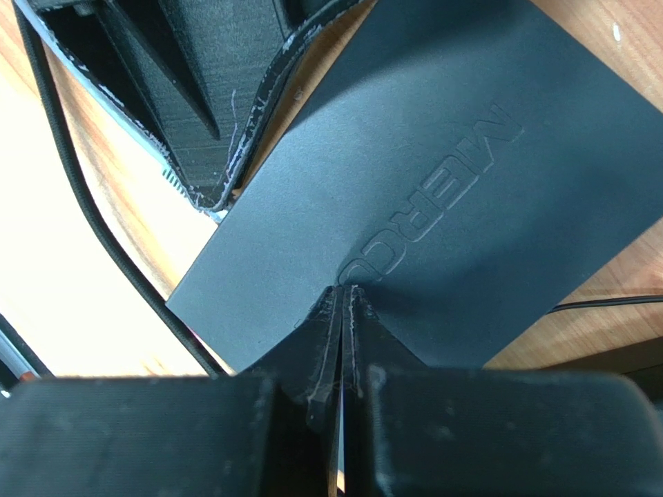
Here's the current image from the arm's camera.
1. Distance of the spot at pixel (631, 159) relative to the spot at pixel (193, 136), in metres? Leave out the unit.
0.129
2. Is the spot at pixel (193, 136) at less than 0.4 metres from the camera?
yes
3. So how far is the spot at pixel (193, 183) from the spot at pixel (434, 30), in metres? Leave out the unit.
0.094
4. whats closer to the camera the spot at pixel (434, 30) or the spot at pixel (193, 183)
spot at pixel (434, 30)
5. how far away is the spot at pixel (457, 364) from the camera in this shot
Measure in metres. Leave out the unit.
0.147
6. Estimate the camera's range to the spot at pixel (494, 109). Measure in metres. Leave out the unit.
0.124
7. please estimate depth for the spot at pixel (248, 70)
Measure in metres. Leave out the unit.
0.124
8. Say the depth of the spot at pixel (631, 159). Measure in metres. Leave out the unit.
0.116
